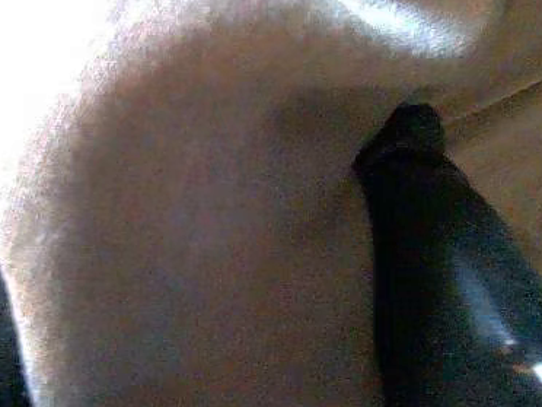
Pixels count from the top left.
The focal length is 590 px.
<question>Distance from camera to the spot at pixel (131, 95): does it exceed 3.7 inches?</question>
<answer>no</answer>
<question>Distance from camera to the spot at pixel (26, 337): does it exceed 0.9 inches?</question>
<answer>yes</answer>
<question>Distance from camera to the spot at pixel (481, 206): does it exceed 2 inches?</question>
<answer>yes</answer>
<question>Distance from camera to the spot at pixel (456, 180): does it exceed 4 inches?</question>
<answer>no</answer>
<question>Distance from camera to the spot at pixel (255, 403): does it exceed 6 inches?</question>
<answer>no</answer>
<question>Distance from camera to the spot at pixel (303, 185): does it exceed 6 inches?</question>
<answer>no</answer>
